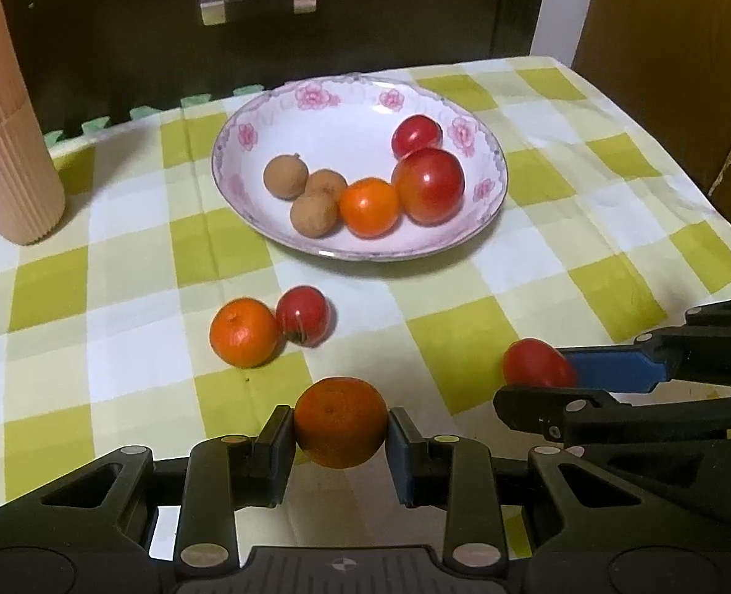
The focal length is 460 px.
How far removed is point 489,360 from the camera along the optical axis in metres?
0.230

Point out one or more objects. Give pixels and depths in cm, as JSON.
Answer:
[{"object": "green-checked tablecloth", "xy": [560, 240], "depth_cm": 28.3}, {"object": "white floral plate", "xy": [246, 141], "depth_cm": 28.6}, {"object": "metal handle", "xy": [257, 2], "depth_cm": 29.3}, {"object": "orange tangerine", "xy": [341, 420], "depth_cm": 14.0}, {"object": "small tomato", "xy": [302, 313], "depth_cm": 21.1}]

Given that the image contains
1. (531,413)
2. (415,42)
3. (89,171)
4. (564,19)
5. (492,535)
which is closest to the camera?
(492,535)

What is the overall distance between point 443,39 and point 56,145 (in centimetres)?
35.8

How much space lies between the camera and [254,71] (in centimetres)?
35.7

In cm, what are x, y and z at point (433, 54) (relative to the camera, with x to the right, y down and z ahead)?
(6.7, -23.0, 39.2)

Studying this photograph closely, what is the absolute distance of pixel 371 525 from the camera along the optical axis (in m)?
0.177

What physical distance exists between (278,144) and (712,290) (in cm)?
32.9

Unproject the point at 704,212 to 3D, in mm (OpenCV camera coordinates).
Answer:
(288, -74, 310)

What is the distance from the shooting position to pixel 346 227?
0.263m

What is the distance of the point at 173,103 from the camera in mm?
351

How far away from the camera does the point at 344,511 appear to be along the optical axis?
0.180m

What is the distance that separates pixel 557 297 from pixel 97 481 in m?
0.248

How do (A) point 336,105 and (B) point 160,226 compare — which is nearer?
(B) point 160,226

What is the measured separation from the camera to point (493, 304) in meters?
0.251

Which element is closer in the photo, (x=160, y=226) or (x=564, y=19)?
(x=160, y=226)

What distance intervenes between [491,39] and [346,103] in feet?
0.620

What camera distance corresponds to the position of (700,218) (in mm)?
305
